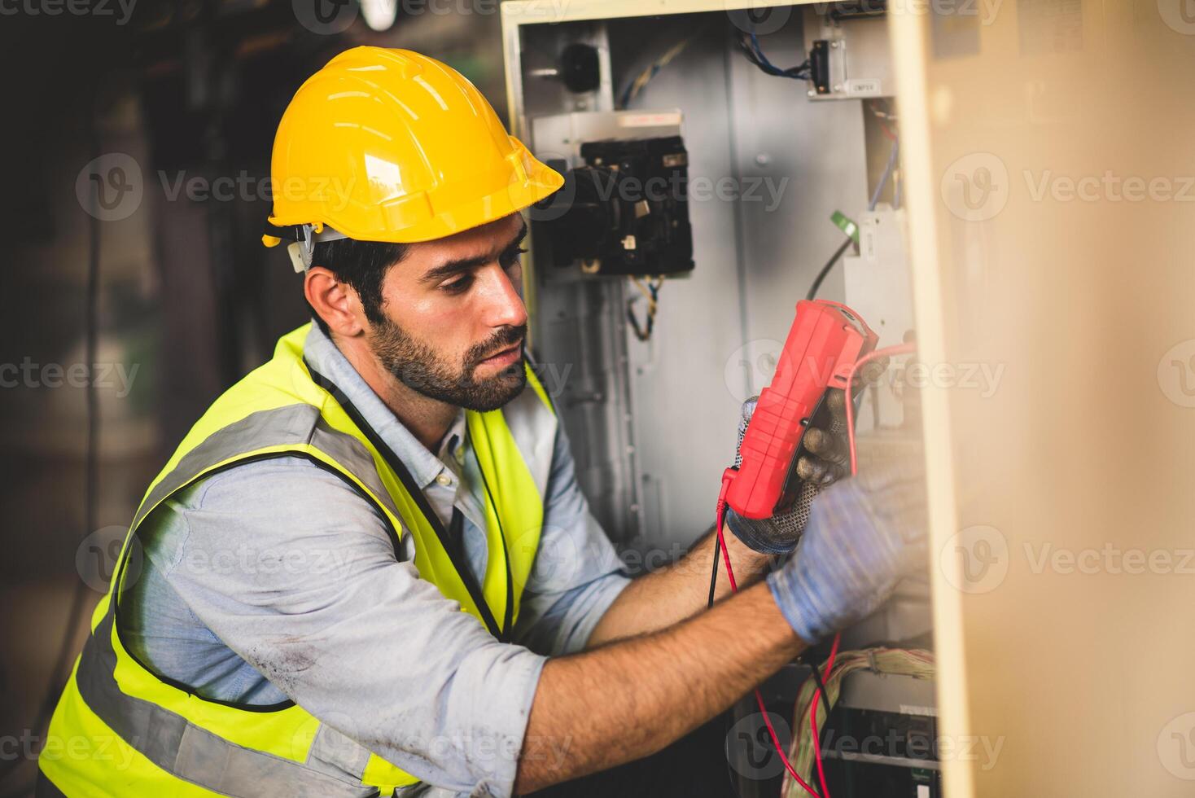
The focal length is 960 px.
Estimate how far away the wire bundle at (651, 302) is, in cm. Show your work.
Edges: (651, 277), (638, 341)
Actual span ≈ 11.8 cm
Apparent span = √((651 − 638)² + (341 − 277)²) = 65 px
Distance from the camera = focal length × actual span / apparent span = 960 × 11.8 / 65 = 174.3 cm
